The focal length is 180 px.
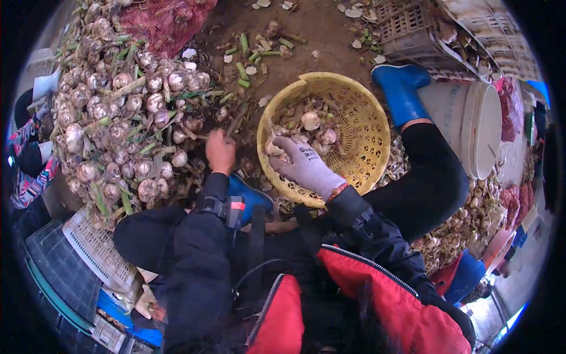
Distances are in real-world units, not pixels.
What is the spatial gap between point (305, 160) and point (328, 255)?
162mm

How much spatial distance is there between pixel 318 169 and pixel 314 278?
0.212 meters

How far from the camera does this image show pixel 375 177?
0.435 meters

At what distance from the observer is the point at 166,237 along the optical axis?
25.5 cm

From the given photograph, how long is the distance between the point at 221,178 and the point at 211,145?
85 mm

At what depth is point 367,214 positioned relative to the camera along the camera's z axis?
0.267m

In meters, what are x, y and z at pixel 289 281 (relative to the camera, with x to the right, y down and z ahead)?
(0.010, 0.140, 0.200)

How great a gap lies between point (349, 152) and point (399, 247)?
1.164 feet

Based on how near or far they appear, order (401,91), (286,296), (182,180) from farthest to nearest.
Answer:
(182,180) → (401,91) → (286,296)

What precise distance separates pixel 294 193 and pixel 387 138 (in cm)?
29.3

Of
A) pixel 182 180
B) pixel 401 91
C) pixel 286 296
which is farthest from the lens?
pixel 182 180

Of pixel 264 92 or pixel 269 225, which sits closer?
pixel 269 225

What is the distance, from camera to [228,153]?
0.417 m

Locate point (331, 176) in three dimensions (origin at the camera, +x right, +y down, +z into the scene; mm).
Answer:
(84, 10, 297)

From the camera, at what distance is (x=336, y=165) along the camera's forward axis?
553 millimetres

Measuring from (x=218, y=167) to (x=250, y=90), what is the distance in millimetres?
254

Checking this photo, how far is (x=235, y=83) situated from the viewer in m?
0.482

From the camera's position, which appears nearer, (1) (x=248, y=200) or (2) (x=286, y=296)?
(2) (x=286, y=296)

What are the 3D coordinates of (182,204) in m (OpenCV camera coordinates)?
(-0.352, 0.122, 0.569)

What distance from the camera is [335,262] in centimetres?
20.5

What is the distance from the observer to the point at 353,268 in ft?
0.587

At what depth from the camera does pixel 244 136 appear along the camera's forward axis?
551 mm

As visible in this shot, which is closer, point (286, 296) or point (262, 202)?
point (286, 296)
